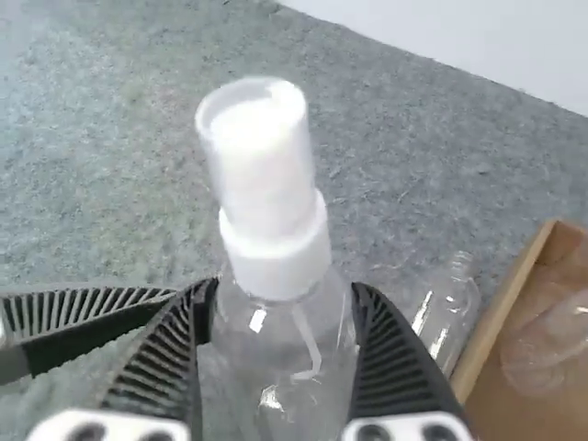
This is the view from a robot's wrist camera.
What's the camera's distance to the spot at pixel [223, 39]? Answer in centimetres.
That's 53.3 centimetres.
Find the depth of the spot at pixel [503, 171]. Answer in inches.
Approximately 16.2 inches.
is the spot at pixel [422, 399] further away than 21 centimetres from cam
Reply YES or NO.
NO
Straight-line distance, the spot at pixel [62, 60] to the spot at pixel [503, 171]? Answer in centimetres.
Around 52.9 centimetres, point to point.
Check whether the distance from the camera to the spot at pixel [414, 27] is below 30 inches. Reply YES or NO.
YES
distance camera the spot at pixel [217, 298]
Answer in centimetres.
Looks like 11.9 centimetres.
